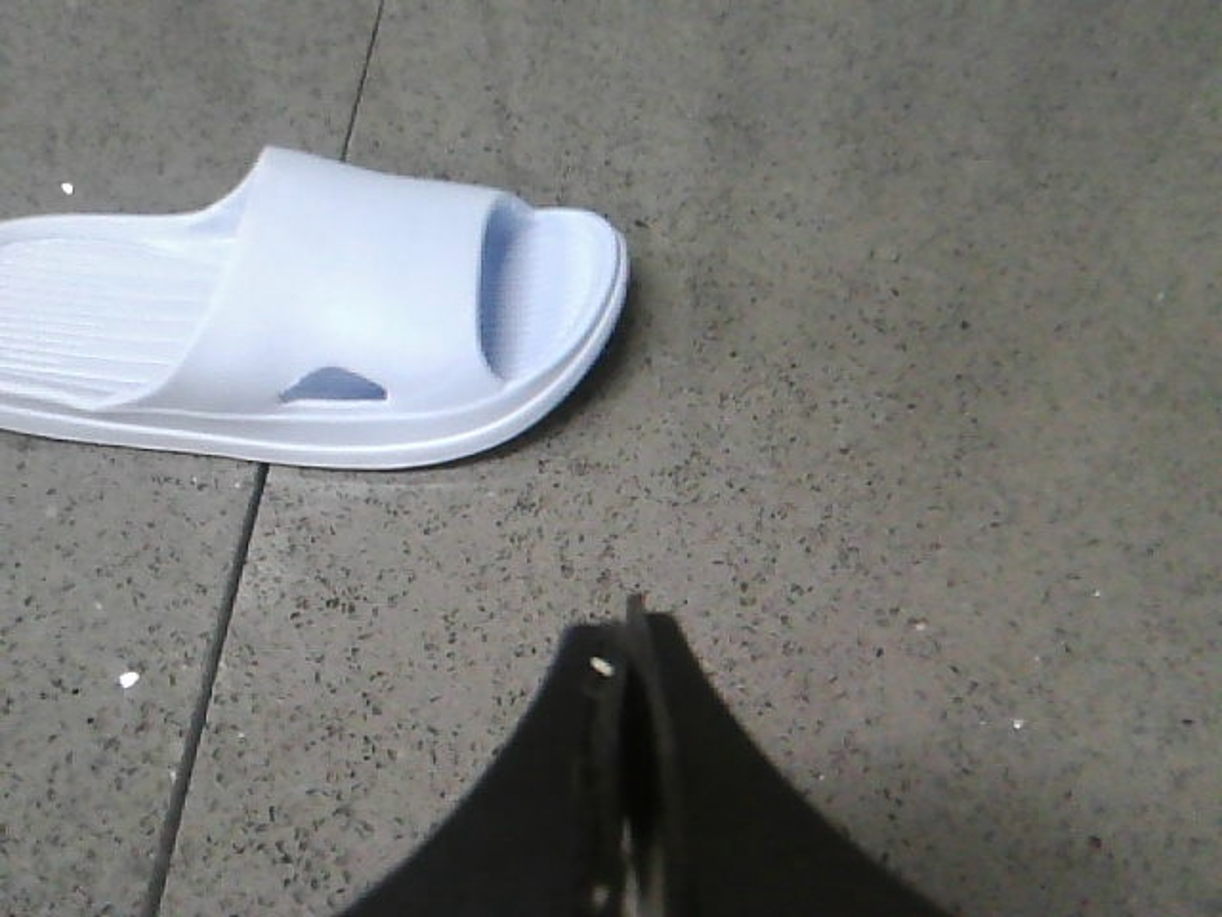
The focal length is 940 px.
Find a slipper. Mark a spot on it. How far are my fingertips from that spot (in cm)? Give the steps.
Where the fingertips would meet: at (629, 694), depth: about 11.7 cm
Slipper: at (340, 316), depth: about 28.3 cm
Ahead = object depth - fingertip depth = 28.3 - 11.7 = 16.6 cm
Right of the fingertips: about -8.2 cm
Down from the fingertips: about -6.8 cm
Straight-line distance = sqrt(ahead^2 + right^2 + down^2) = sqrt(16.6^2 + (-8.2)^2 + (-6.8)^2) = 19.7 cm
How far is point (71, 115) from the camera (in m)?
0.415
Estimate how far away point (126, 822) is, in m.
0.244
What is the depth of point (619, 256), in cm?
31.3
